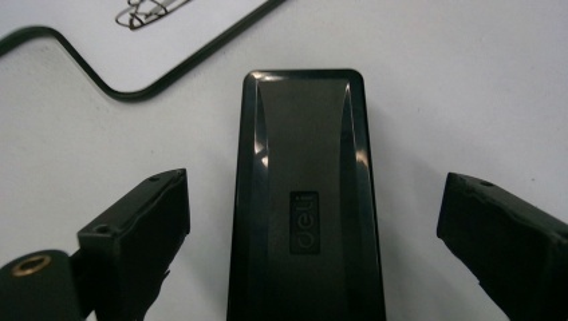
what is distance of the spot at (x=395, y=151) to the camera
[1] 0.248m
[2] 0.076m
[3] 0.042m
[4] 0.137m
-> 4
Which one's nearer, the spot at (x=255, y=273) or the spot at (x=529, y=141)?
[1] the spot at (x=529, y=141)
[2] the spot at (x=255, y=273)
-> 2
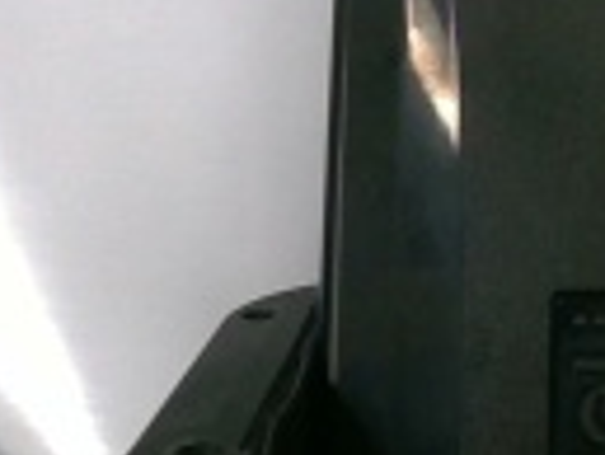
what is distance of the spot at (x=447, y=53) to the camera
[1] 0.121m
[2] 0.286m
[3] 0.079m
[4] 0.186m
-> 3
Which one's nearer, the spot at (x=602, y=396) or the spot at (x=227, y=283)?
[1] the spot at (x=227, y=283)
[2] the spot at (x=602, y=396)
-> 2
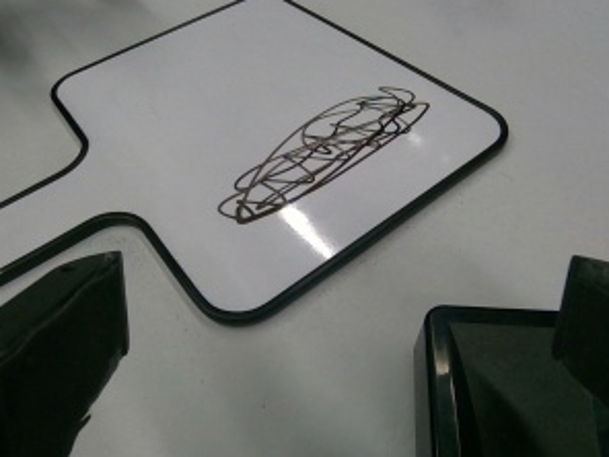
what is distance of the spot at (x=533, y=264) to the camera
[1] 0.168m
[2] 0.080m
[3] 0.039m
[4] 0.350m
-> 1
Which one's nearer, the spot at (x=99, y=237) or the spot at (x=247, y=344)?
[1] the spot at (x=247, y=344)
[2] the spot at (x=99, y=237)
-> 1
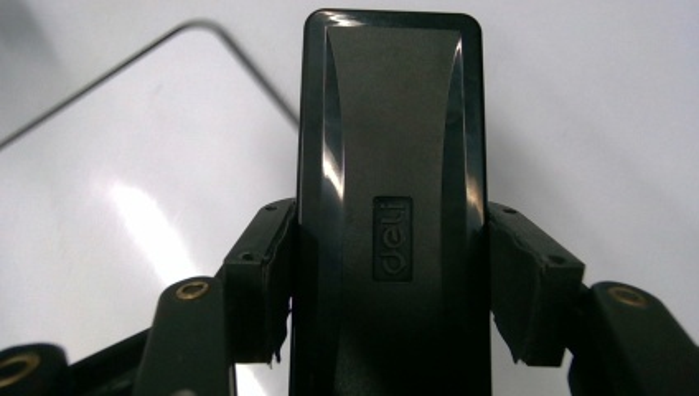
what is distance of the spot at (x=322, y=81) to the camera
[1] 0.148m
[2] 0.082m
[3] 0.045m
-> 2
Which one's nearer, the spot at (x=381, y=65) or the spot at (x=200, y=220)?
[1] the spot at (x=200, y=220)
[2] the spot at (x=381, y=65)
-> 2
